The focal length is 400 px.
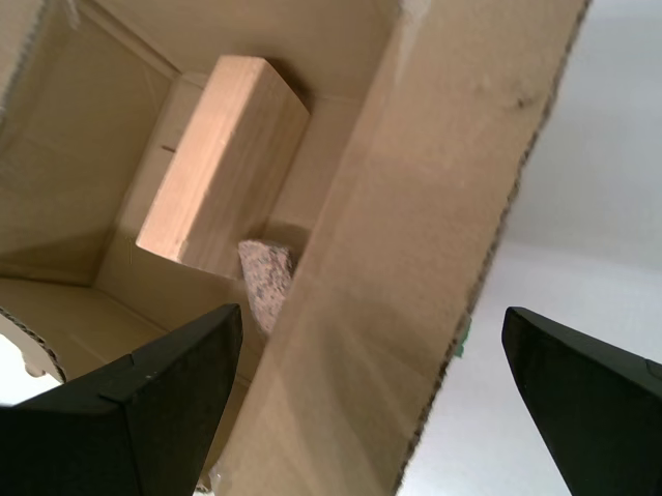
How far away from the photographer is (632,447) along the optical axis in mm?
65

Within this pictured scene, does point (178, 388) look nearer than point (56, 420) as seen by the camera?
No

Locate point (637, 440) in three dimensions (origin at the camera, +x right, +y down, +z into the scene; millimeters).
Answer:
(49, 31, 64)

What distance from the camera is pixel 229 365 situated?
0.318 ft

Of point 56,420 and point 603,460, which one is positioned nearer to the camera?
point 56,420

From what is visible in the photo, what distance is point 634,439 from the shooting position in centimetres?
6.5

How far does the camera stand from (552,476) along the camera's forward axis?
192 millimetres

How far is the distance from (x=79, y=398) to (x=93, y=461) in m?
0.011

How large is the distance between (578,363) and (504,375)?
0.145 meters

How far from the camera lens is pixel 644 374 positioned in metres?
0.067

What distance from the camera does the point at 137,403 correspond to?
61 millimetres

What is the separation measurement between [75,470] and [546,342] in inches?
3.40

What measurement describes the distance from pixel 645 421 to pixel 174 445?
0.079 metres

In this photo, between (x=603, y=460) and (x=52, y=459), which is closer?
(x=52, y=459)

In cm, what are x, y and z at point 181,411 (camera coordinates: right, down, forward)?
(-2.8, 3.0, 7.4)

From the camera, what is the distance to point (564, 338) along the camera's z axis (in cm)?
8.3

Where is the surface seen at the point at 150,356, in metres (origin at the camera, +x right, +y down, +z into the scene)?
(-0.033, 0.020, 0.074)

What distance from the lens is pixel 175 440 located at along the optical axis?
73 mm

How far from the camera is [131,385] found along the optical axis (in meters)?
0.063
